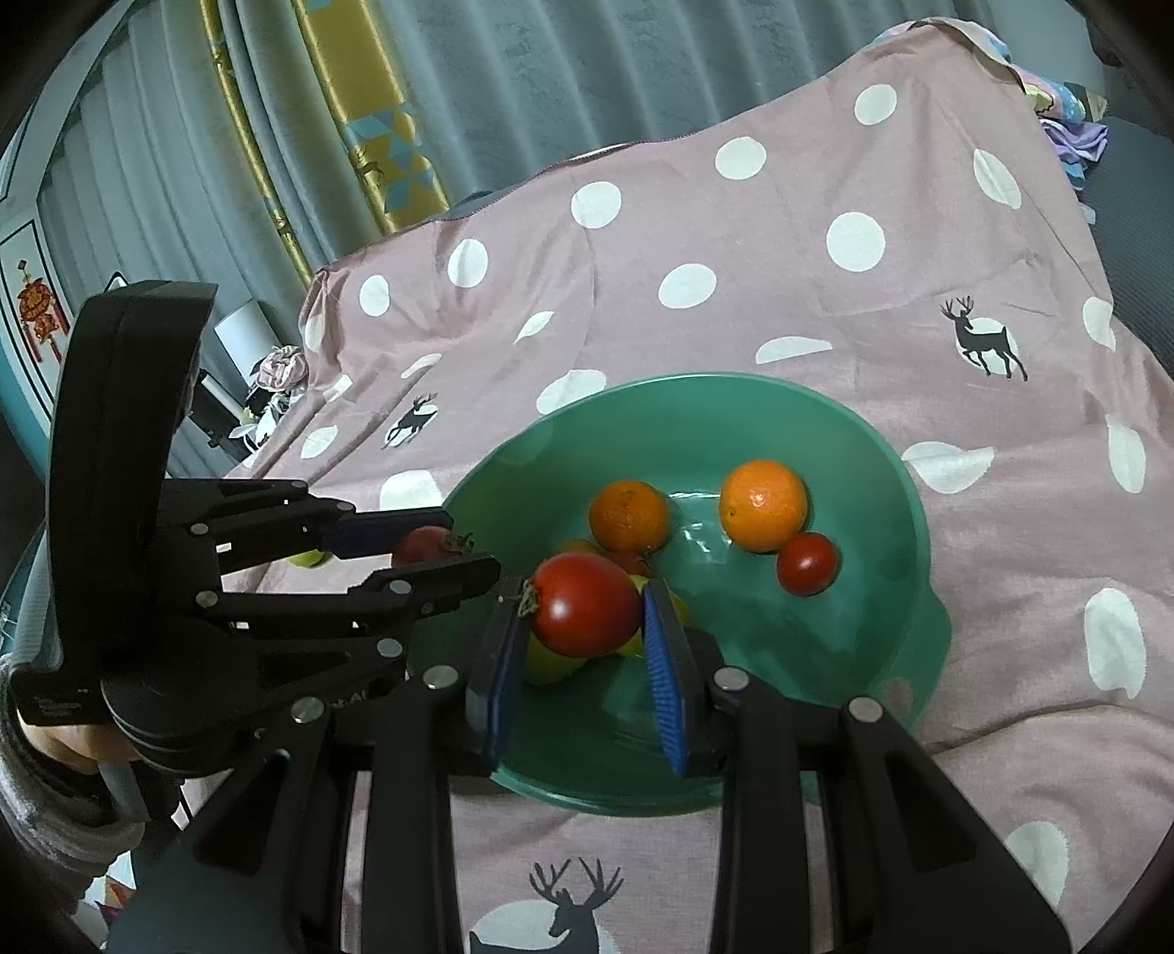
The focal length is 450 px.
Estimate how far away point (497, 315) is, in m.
0.60
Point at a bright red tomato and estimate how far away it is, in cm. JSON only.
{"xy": [808, 561], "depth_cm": 18.4}
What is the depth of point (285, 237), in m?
0.93
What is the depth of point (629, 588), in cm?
11.2
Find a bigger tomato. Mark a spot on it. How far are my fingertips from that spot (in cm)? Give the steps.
Where the fingertips would meet: at (593, 604), depth ~ 12.9 cm
Bigger tomato: at (588, 604), depth ~ 10.4 cm
Forward = object depth - fingertip depth = 10.4 - 12.9 = -2.5 cm
Right of the fingertips ~ -0.1 cm
Down from the fingertips ~ -0.7 cm
Distance = sqrt(forward**2 + right**2 + down**2) = sqrt((-2.5)**2 + (-0.1)**2 + (-0.7)**2) = 2.6 cm
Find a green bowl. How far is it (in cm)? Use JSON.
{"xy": [585, 743], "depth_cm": 16.5}
